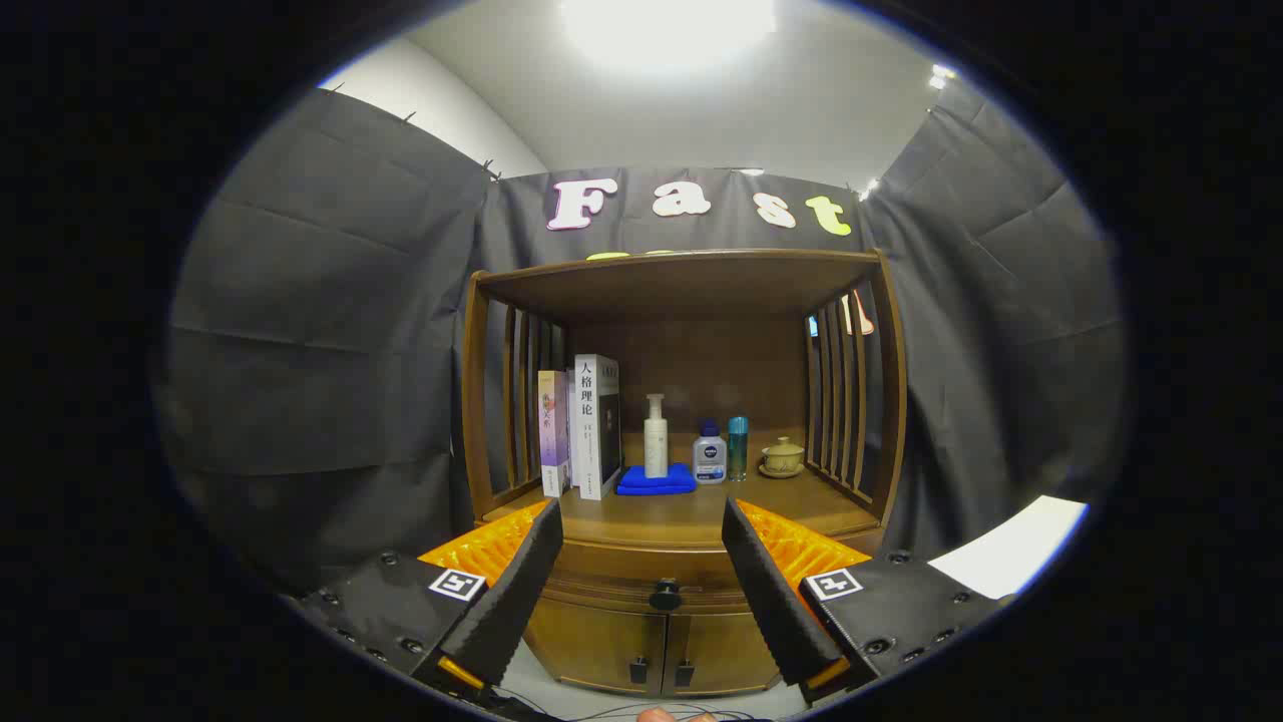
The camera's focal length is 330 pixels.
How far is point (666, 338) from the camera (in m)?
0.71
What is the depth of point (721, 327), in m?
0.70
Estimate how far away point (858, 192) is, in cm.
130.8
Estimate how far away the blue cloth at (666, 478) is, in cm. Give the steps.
True size ≈ 12.8 cm
Opposite edges: (619, 482), (693, 476)
Size in pixels = sqrt((693 - 619)^2 + (482 - 476)^2) = 74 px
Depth = focal length * true size / size in pixels = 330 * 12.8 / 74 = 57.1 cm
